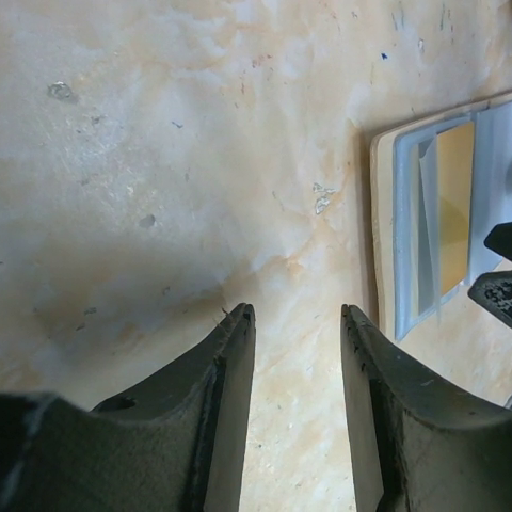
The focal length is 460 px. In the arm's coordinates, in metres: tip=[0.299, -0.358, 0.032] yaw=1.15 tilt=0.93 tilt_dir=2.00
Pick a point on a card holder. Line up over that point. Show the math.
Card holder: pixel (402, 214)
Where the gripper would land: (260, 301)
Error right in the picture ≈ 0.073 m
Error up in the picture ≈ 0.025 m
Picture right, in the arm's axes = (cos(yaw), sin(yaw)) = (cos(1.15), sin(1.15)) = (0.408, 0.913)
Picture up, in the arm's axes = (-sin(yaw), cos(yaw)) = (-0.913, 0.408)
Move = error right × picture right + error up × picture up = 0.073 × (0.408, 0.913) + 0.025 × (-0.913, 0.408) = (0.007, 0.077) m
New position = tip + move = (0.299, -0.358) + (0.007, 0.077) = (0.306, -0.281) m
Distance to move = √(0.007² + 0.077²) = 0.077 m
Lined up already (within 0.02 m)? 0.077 ≥ 0.02, so no
